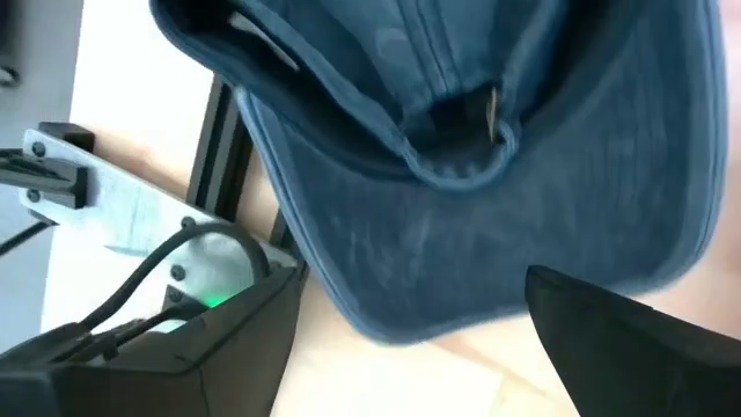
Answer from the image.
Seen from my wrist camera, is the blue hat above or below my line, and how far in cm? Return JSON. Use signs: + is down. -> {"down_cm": -3.4}
